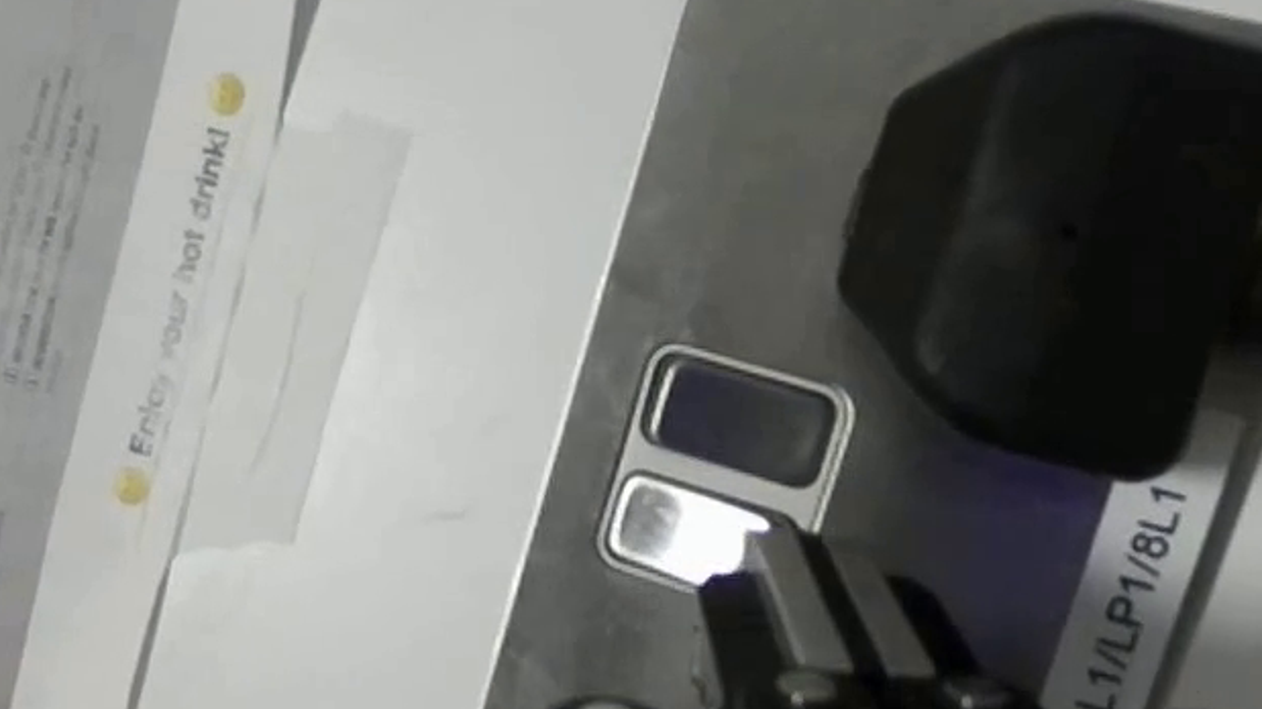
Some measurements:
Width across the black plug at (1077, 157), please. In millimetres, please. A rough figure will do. 44 mm.
